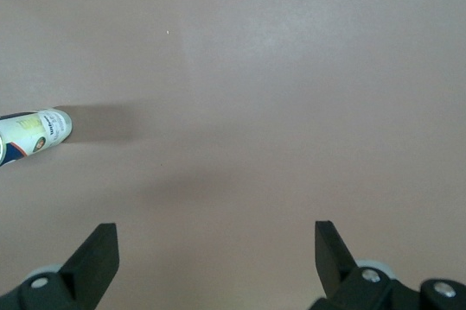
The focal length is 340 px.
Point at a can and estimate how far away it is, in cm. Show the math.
Location: (13, 139)
Endpoints: (11, 115), (18, 159)
Size in pixels = √((18 - 11)² + (159 - 115)²) = 45 px
Real size ≈ 6.8 cm
Depth = focal length × real size / size in pixels = 340 × 6.8 / 45 = 51.4 cm
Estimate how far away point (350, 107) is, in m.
0.66
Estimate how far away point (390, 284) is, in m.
0.10
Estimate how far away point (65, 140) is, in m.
0.66
